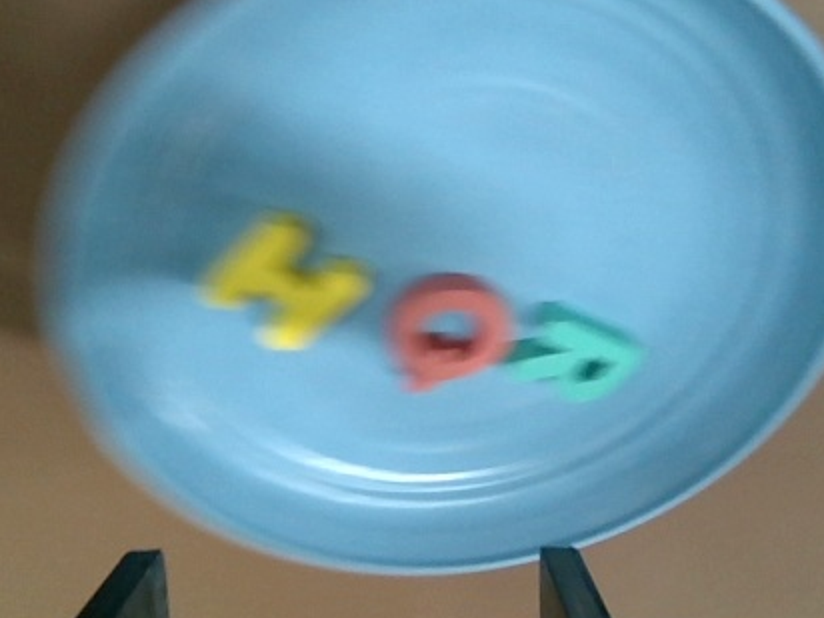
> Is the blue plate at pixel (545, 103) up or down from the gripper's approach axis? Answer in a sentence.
In the gripper frame, the vertical direction toward the blue plate at pixel (545, 103) is up.
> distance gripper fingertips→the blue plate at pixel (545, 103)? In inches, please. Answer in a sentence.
From the fingertips, the distance to the blue plate at pixel (545, 103) comes to 4.4 inches.
